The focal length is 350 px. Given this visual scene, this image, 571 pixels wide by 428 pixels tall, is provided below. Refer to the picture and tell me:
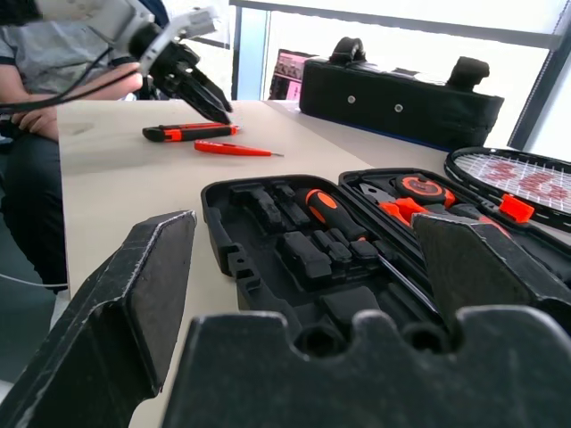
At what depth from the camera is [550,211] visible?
14.86 inches

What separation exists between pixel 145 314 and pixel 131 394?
1.6cm

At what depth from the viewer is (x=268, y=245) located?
0.945ft

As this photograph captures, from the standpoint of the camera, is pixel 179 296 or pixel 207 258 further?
pixel 207 258

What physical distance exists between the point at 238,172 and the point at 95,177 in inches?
6.23

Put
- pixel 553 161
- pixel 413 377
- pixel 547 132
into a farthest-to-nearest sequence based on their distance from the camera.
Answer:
1. pixel 547 132
2. pixel 553 161
3. pixel 413 377

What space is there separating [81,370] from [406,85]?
2.000 ft

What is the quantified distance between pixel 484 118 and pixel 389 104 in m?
0.150

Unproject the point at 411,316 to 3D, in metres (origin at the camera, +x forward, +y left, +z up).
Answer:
(0.227, -0.084, -0.068)

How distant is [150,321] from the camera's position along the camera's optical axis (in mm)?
66

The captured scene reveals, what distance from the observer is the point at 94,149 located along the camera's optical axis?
1.471 feet

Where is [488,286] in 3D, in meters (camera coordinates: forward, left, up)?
(0.069, -0.041, -0.015)

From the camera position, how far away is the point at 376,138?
1.984 ft

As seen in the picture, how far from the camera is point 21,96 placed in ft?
3.188

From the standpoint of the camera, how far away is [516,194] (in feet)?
1.424

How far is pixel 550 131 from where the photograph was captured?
685mm

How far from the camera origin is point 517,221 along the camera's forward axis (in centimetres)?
33.1

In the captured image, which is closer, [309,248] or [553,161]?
[309,248]

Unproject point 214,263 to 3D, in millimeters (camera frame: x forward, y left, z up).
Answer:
(278, 53, -41)

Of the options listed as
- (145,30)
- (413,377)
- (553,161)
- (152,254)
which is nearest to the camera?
(413,377)

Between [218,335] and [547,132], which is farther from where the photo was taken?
[547,132]

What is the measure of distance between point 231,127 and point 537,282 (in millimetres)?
513

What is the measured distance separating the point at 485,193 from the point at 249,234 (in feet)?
0.958
